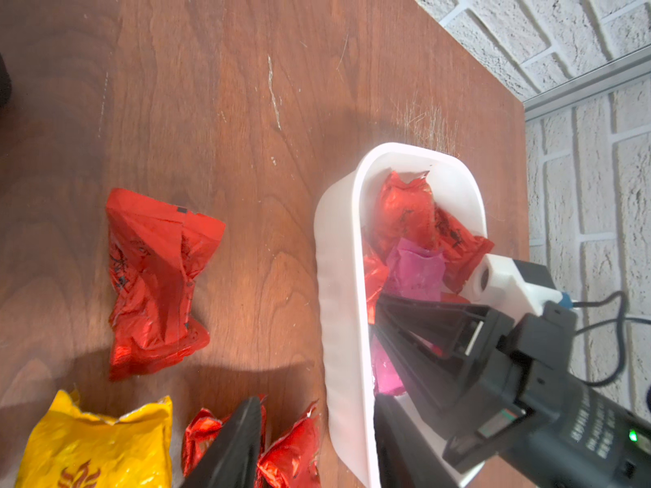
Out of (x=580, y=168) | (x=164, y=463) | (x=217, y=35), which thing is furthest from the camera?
(x=580, y=168)

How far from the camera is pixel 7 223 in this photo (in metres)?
0.129

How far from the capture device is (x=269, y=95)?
8.50 inches

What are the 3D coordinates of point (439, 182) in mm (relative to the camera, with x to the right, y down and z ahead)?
(104, -52, 255)

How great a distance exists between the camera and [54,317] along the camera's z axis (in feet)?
0.443

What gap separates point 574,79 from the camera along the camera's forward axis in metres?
0.490

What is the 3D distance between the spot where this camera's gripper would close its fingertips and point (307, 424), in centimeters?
10.4

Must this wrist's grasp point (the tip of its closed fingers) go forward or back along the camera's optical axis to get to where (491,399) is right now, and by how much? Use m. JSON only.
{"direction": "forward", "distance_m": 0.045}

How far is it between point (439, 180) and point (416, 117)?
11.4cm

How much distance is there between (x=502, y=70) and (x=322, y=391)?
21.79 inches

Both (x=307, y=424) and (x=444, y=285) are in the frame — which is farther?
(x=444, y=285)

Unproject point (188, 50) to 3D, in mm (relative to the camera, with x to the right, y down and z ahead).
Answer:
(-92, -121, 185)

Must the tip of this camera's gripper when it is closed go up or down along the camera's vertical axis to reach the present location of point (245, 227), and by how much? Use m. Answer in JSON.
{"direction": "up", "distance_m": 0.063}

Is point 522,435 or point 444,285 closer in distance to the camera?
point 522,435

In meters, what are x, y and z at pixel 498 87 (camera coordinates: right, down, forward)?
(0.280, -0.238, 0.457)

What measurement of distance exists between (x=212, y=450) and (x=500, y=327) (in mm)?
157

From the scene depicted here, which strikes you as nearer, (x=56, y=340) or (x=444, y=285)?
(x=56, y=340)

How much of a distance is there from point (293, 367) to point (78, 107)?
201mm

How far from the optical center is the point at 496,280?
0.634 feet

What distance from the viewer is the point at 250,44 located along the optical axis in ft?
0.693

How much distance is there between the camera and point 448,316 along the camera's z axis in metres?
0.178

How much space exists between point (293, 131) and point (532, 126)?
0.562m

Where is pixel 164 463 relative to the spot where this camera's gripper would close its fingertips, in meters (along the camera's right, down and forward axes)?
(-0.070, 0.040, 0.025)

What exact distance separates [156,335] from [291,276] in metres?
0.097

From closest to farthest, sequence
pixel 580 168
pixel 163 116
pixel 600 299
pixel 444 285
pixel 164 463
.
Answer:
pixel 164 463, pixel 163 116, pixel 444 285, pixel 600 299, pixel 580 168

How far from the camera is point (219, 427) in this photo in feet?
0.485

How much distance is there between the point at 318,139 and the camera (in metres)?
0.240
